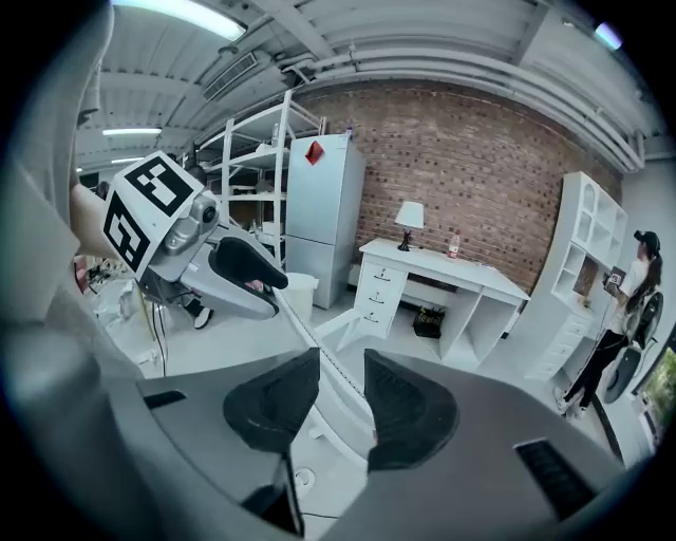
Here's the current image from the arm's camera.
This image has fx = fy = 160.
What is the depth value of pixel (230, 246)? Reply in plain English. I'd estimate 0.5 ft.
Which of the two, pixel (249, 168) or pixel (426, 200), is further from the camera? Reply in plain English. It would be pixel (249, 168).
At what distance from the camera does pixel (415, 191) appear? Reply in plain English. That's 4.5 ft.
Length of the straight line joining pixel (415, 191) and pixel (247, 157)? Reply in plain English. I get 5.6 ft.
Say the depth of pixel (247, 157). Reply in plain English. Maybe 4.2 ft.
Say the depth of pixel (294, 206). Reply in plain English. 4.2 ft or so.
